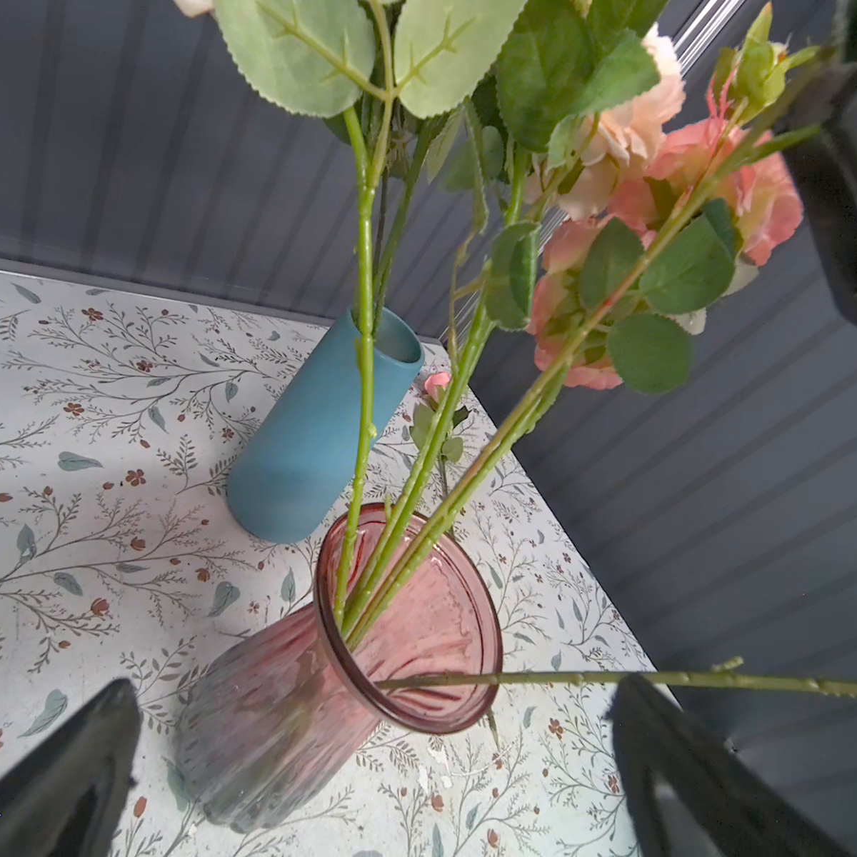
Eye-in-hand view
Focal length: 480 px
**Question:** What is the fingertip distance to the blue vase at (296, 465)? I need it in cm. Reply in plain English.
**Answer:** approx 30.5 centimeters

**Question:** Approach-axis distance from fingertips to the pink vase at (286, 706), please. I need it in cm. Reply in plain English.
**Answer:** About 9.6 centimeters along the axis.

**Question:** I'm the arm. In my wrist camera, how far is the pink vase at (286, 706) above or below where I'm pointing? I need it in cm. Reply in plain English.
**Answer:** Nudge it 14.0 centimeters down.

**Question:** For alignment with the pink vase at (286, 706), would you move the gripper left or right? Reply in plain English.
**Answer:** Left!

